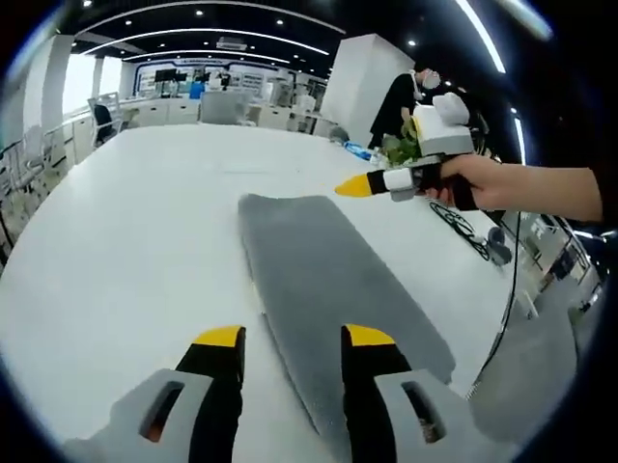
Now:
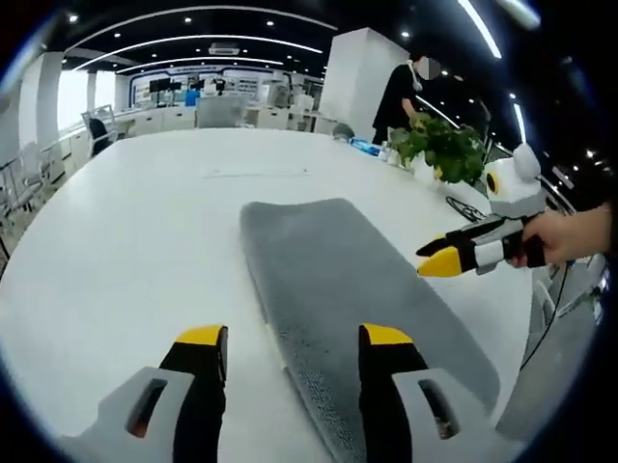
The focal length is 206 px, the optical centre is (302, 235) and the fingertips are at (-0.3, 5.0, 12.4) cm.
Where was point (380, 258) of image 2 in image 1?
[354, 252]
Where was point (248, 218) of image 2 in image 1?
[246, 210]
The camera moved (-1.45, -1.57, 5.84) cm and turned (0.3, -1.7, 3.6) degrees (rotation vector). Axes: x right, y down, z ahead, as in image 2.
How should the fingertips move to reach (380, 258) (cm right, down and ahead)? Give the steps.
In image 1: (354, 252)
Lens distortion: too large to triangulate
Estimated depth ≈ 24.8 cm
Right of the camera ≈ 10.0 cm
Down from the camera ≈ 2.8 cm
From the fingertips = (right, down, depth) - fingertips = (10.0, 2.8, 24.8) - (-0.3, 5.0, 12.4) = (10.3, -2.2, 12.4) cm
Would closing now pinch that exact spot? no
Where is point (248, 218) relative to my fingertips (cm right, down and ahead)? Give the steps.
In image 1: (246, 210)
Lens distortion: small
Without the rotation = (246, 210) rotated by (-0.3, 1.7, -3.6) degrees = (251, 215)
Parallax in x = 251 - 248 = 3 px, too small to triangulate
Estimated depth ≈ 25.8 cm
Right of the camera ≈ -6.9 cm
Down from the camera ≈ -2.2 cm
From the fingertips = (right, down, depth) - fingertips = (-6.9, -2.2, 25.8) - (-0.3, 5.0, 12.4) = (-6.6, -7.2, 13.4) cm
Would closing now pinch that exact spot? no
